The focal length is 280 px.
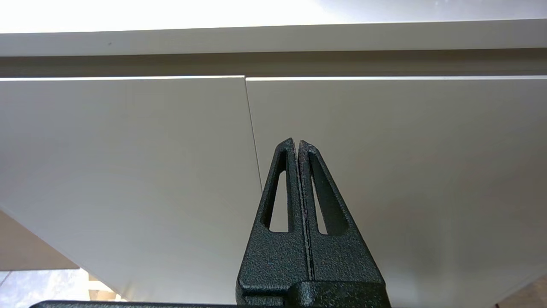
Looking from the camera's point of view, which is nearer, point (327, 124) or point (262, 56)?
point (262, 56)

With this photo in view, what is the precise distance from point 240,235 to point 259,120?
27.5cm

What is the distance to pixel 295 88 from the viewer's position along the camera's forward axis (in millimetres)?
287

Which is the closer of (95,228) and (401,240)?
(401,240)

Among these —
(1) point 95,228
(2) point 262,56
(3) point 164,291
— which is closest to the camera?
(2) point 262,56

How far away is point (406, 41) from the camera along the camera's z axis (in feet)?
0.80

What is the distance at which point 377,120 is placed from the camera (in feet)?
1.00

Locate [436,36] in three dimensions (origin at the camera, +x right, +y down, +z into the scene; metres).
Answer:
(0.142, -0.106, 0.239)

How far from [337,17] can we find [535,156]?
0.28m

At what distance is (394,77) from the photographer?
271 millimetres

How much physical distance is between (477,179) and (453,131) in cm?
9.4

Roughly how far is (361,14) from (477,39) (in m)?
0.10

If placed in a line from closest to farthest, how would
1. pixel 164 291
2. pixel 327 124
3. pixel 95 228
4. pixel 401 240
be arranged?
1. pixel 327 124
2. pixel 401 240
3. pixel 95 228
4. pixel 164 291

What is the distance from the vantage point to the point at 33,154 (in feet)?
1.34

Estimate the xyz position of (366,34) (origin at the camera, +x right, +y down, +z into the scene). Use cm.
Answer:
(8.3, -11.0, 24.6)

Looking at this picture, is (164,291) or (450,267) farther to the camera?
(164,291)

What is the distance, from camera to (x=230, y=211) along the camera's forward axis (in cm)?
46.0

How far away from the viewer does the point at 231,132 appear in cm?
33.8

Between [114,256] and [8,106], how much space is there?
43.3cm

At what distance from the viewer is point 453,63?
0.26 metres

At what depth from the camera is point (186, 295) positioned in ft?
2.61

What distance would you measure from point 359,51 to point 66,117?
35.8cm

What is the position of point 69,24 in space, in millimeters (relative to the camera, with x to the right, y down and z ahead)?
(-213, -139, 285)
